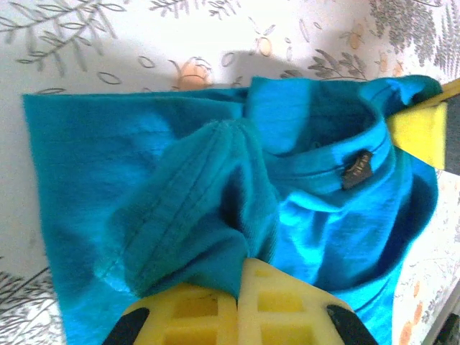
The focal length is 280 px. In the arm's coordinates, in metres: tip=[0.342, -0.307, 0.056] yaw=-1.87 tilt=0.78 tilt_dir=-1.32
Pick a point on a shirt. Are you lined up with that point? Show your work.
Shirt: pixel (216, 208)
Spot straight below the gripper: (182, 247)
Error right in the image ≈ -0.011 m (measured in the arm's xy plane; from this camera angle, the point appears right of the landing spot)
Error up in the image ≈ 0.025 m
Image right, in the arm's axes = (cos(yaw), sin(yaw)) = (cos(-1.87), sin(-1.87)) = (-0.295, -0.956)
Image up, in the arm's axes = (-sin(yaw), cos(yaw)) = (0.956, -0.295)
Move = error right × image right + error up × image up = -0.011 × (-0.295, -0.956) + 0.025 × (0.956, -0.295) = (0.027, 0.003) m
Target = tip + move = (0.342, -0.307) + (0.027, 0.003) = (0.369, -0.304) m
Length of the move = √(0.027² + 0.003²) = 0.027 m
Lined up (within 0.02 m)? 0.027 ≥ 0.02, so no
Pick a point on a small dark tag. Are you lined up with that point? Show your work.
Small dark tag: pixel (356, 167)
Spot straight below the gripper: (182, 247)
Error right in the image ≈ 0.070 m
Error up in the image ≈ 0.033 m
Image right, in the arm's axes = (cos(yaw), sin(yaw)) = (cos(-1.87), sin(-1.87)) = (-0.295, -0.956)
Image up, in the arm's axes = (-sin(yaw), cos(yaw)) = (0.956, -0.295)
Move = error right × image right + error up × image up = 0.070 × (-0.295, -0.956) + 0.033 × (0.956, -0.295) = (0.011, -0.077) m
Target = tip + move = (0.342, -0.307) + (0.011, -0.077) = (0.353, -0.384) m
Length of the move = √(0.011² + (-0.077)²) = 0.078 m
Lined up (within 0.02 m)? 0.078 ≥ 0.02, so no
